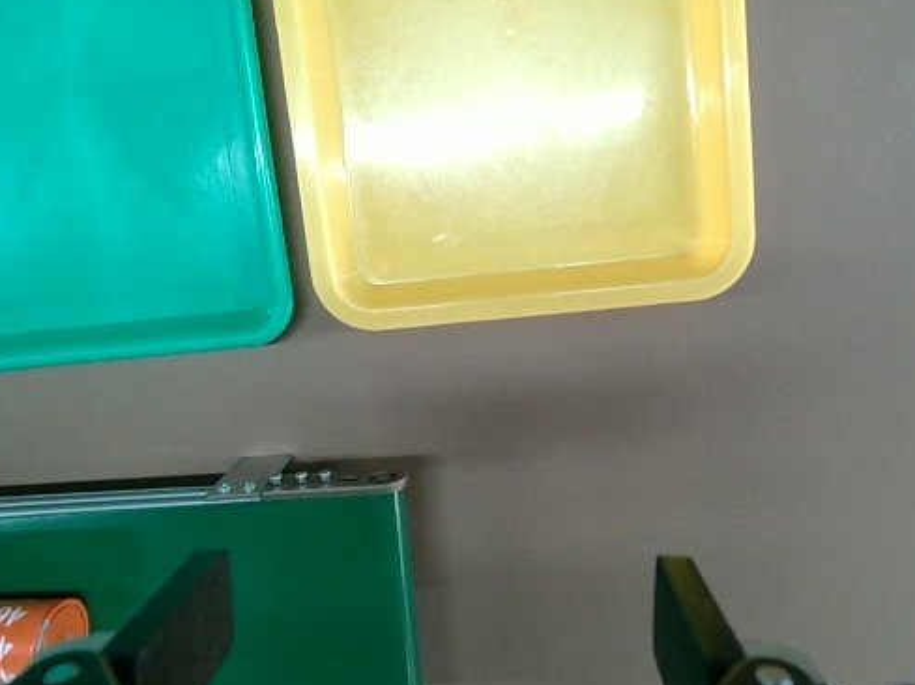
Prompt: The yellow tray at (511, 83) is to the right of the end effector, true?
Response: yes

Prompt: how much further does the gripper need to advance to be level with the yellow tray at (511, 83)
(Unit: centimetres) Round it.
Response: 30 cm in the pointing direction.

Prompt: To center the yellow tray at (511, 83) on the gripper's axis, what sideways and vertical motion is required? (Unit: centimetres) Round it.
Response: It's 2 cm to the right and 16 cm up in the gripper's frame.

